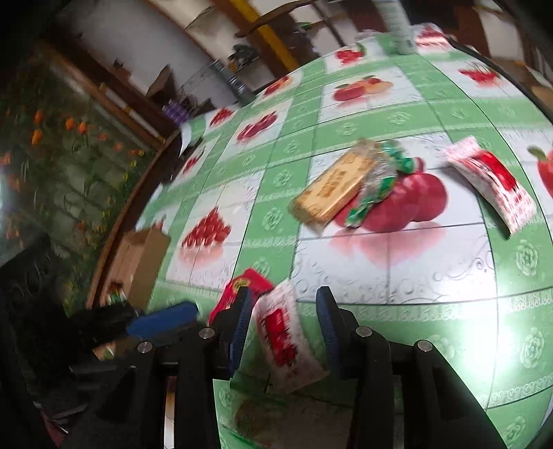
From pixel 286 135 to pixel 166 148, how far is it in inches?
53.79

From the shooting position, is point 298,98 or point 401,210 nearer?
point 401,210

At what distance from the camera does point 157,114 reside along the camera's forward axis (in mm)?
1194

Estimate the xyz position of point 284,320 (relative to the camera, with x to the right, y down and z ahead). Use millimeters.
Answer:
(2, 53, 131)

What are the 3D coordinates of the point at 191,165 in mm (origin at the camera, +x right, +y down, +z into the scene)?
(-203, -163, 431)

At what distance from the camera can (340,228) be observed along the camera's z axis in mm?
146

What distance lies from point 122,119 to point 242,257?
1.548 meters

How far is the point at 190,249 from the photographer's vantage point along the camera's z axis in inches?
9.62

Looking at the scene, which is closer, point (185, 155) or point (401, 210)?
point (401, 210)

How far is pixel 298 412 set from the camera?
0.095 meters

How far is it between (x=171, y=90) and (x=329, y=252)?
199.3 centimetres

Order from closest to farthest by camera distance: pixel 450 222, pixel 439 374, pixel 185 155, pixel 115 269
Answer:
pixel 439 374 → pixel 450 222 → pixel 115 269 → pixel 185 155

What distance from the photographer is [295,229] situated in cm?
16.8

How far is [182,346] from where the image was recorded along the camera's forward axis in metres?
0.070

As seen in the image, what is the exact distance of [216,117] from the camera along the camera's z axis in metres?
0.540

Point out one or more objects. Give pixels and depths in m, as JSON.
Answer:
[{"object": "white-and-red packet", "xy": [285, 335], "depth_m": 0.125}]

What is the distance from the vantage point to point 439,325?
8.1cm

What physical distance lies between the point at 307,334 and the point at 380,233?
0.078m
